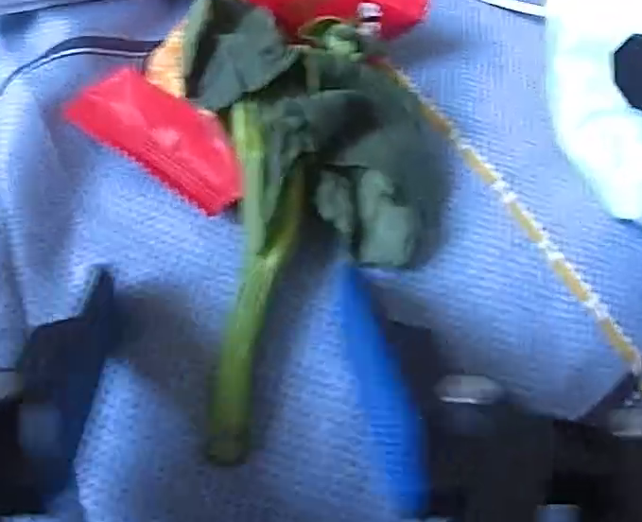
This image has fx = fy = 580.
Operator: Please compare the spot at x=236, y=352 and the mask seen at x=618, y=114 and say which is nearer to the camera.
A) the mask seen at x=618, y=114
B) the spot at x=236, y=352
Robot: B
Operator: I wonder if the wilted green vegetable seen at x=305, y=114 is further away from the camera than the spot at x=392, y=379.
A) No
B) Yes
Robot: B
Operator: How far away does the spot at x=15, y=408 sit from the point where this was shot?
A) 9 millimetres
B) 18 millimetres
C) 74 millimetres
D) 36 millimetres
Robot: C
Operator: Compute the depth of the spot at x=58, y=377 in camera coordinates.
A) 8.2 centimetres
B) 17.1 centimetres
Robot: A
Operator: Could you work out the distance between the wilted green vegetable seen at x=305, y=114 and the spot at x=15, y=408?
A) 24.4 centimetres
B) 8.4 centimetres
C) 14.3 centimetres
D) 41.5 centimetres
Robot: B
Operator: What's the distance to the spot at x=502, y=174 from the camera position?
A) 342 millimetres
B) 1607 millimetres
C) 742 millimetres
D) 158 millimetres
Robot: D
